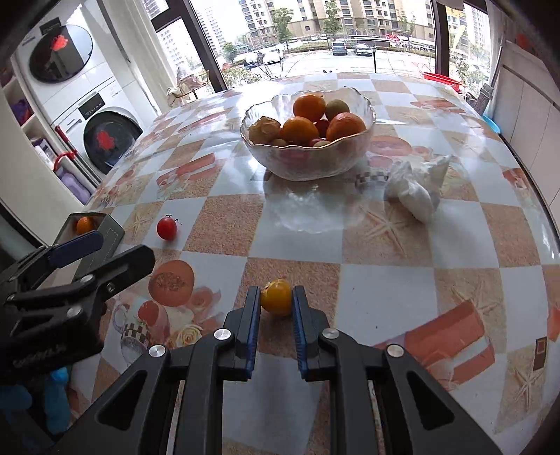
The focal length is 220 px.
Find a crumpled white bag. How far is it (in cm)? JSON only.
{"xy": [413, 189], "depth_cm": 11.0}
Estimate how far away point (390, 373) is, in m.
0.05
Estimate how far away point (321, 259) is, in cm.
13.9
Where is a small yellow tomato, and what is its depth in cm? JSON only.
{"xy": [277, 298], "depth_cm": 10.9}
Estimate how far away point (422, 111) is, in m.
0.21
